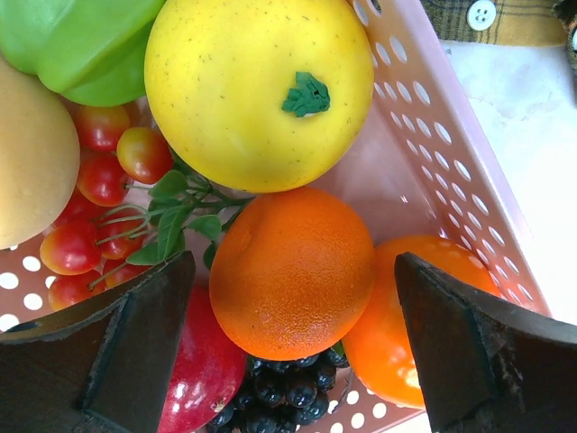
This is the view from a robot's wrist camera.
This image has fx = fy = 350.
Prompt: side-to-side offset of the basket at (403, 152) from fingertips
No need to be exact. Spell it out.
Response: Right by fifty-four millimetres

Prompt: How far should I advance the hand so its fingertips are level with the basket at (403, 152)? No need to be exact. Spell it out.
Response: Fifty-seven millimetres

